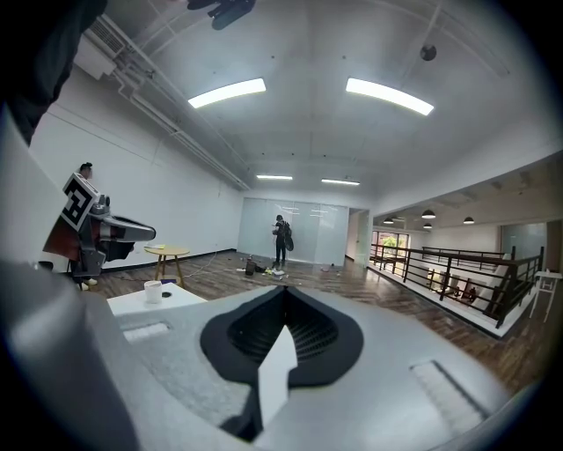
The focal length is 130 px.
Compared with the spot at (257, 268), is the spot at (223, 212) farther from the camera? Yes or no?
Yes
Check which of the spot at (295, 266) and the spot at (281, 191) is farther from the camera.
The spot at (281, 191)
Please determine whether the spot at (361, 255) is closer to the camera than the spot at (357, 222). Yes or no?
Yes
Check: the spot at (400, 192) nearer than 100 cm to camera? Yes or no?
No
